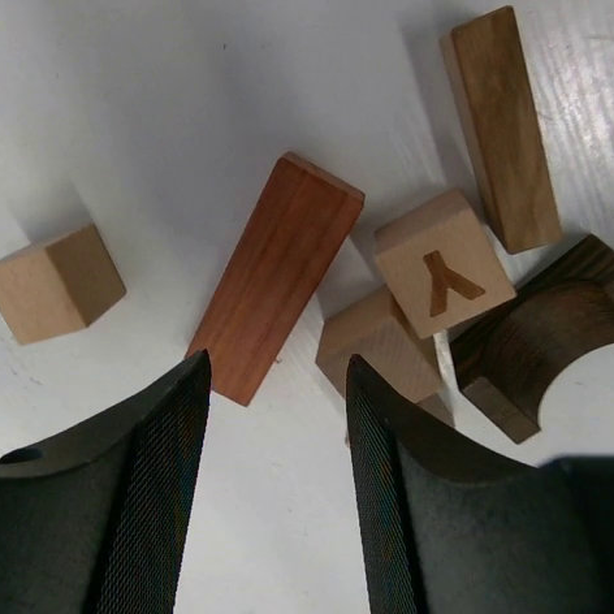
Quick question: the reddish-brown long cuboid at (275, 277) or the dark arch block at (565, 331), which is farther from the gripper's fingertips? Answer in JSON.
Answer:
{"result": "dark arch block"}
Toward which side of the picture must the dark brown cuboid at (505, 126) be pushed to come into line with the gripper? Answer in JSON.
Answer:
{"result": "left"}
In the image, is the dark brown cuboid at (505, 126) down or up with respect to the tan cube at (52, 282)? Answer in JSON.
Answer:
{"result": "up"}
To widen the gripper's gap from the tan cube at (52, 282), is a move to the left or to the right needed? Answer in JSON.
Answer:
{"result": "right"}
